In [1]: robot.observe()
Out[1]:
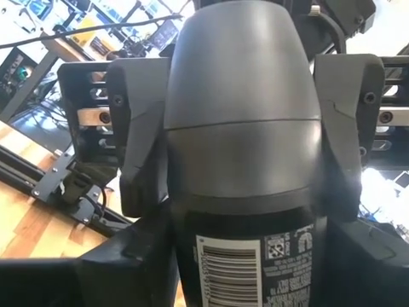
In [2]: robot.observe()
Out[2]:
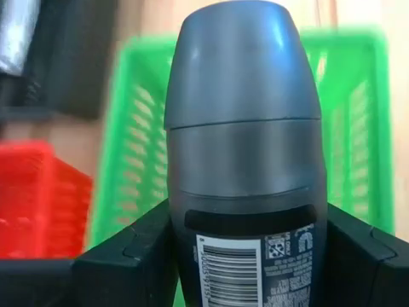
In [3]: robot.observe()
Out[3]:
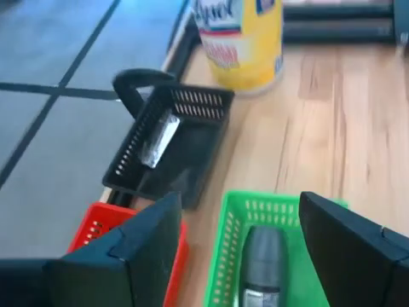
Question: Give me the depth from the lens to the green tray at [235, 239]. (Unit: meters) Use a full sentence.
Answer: Looking through the camera, the green tray at [235, 239] is about 0.282 m away.

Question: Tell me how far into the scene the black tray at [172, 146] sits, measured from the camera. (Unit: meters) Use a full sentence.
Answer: The camera is separated from the black tray at [172, 146] by 0.378 m.

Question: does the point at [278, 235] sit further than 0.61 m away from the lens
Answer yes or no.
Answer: No.

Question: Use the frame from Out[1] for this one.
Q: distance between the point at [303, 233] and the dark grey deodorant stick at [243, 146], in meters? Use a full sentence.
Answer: The real-world distance between the point at [303, 233] and the dark grey deodorant stick at [243, 146] is approximately 0.026 m.

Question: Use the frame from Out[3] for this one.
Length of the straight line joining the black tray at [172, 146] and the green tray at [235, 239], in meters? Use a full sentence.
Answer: Measured in 3D, the distance from the black tray at [172, 146] to the green tray at [235, 239] is 0.156 m.

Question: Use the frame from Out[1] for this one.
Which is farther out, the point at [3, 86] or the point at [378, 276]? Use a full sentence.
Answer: Seen from the camera, of the point at [3, 86] and the point at [378, 276] the further one is the point at [3, 86].

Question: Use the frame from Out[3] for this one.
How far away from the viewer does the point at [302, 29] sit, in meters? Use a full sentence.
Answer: The point at [302, 29] lies at roughly 0.413 m from the camera.

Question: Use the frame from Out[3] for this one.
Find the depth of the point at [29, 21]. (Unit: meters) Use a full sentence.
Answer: Judging by eye, the point at [29, 21] is 2.472 m from the camera.

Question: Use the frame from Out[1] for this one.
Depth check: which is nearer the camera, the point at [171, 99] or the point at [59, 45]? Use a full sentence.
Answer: Out of the point at [171, 99] and the point at [59, 45], closest to the camera is the point at [171, 99].

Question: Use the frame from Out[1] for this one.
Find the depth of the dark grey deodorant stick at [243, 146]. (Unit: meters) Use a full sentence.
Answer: The photo places the dark grey deodorant stick at [243, 146] at a depth of 0.063 m.

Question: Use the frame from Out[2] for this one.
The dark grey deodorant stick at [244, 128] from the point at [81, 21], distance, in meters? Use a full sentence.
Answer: Taking depth into account, the dark grey deodorant stick at [244, 128] and the point at [81, 21] are 0.157 m apart.

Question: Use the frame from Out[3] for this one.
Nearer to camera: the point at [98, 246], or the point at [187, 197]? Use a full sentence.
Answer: Checking the point at [98, 246] against the point at [187, 197], the one with less depth is the point at [98, 246].

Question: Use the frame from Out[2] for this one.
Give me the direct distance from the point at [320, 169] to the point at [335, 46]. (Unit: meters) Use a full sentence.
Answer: The 3D distance between the point at [320, 169] and the point at [335, 46] comes to 0.067 m.

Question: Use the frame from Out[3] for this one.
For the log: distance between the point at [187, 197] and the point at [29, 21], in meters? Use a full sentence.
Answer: The distance from the point at [187, 197] to the point at [29, 21] is 2.876 m.

